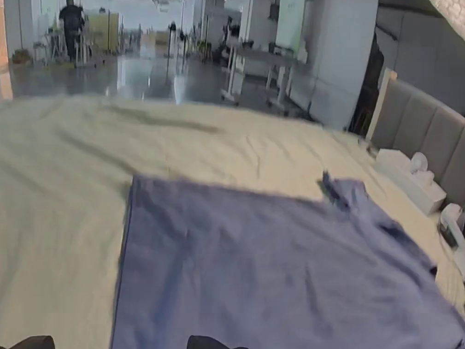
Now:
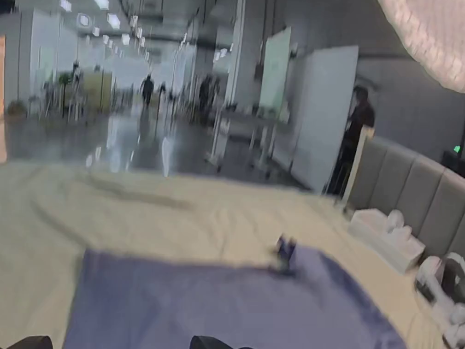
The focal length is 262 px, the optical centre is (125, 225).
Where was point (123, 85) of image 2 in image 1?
[130, 26]
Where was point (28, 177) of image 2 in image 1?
[49, 110]
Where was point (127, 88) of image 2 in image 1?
[135, 29]
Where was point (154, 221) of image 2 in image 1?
[187, 143]
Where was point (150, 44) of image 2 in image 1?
out of view
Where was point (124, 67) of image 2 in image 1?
[130, 8]
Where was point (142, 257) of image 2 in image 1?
[182, 175]
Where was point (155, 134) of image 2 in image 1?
[167, 74]
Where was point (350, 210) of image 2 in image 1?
[373, 149]
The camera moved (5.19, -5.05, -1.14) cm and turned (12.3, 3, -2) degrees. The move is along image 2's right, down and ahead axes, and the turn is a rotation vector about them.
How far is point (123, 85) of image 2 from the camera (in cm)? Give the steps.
Match in image 1: (130, 26)
Lens distortion: too large to triangulate
Depth ≈ 646.1 cm
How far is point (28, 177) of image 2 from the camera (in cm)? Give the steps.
Match in image 1: (49, 110)
Lens distortion: too large to triangulate
Depth ≈ 89.8 cm
